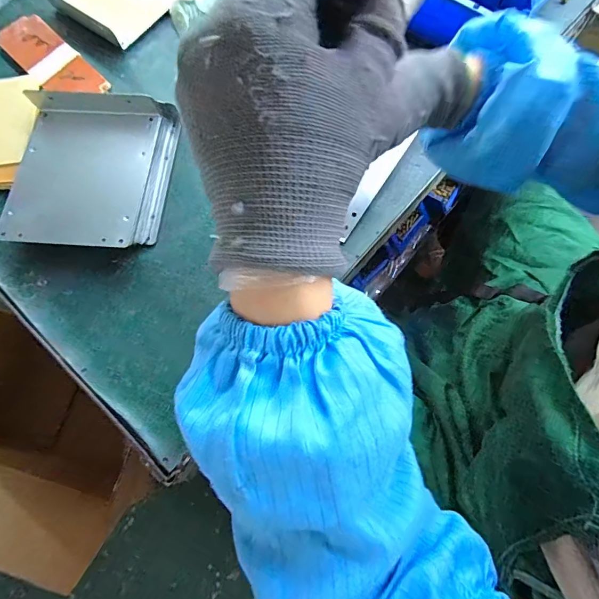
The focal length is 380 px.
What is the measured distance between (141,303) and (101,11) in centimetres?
38.4

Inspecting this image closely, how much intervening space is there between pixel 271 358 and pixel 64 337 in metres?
0.324

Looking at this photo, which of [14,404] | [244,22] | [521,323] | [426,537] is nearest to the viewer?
[244,22]

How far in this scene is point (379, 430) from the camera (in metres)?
0.151

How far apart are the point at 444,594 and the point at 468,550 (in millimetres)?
27

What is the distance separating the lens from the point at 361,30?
0.131 metres

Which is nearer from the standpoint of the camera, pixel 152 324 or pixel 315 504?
pixel 315 504

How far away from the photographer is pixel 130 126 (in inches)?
16.20

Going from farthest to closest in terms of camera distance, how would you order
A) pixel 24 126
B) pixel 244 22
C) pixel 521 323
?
pixel 24 126 → pixel 521 323 → pixel 244 22

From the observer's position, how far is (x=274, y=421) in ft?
0.463

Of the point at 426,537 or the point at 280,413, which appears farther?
the point at 426,537

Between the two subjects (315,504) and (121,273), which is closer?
(315,504)

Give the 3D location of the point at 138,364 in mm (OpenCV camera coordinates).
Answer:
(-155, 62, 378)

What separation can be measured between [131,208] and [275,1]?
31.9 centimetres

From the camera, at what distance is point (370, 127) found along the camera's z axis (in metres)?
0.137

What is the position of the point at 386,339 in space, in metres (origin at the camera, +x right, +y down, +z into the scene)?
(0.040, 0.018, 0.174)

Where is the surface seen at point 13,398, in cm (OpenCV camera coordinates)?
(-69.7, 23.9, 96.8)

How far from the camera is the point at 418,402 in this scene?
1.337 ft

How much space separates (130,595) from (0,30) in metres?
1.205

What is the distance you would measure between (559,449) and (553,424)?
0.014 meters

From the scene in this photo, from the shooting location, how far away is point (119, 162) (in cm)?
40.7

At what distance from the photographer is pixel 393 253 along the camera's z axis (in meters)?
0.788

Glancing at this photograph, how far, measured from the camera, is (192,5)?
1.497ft
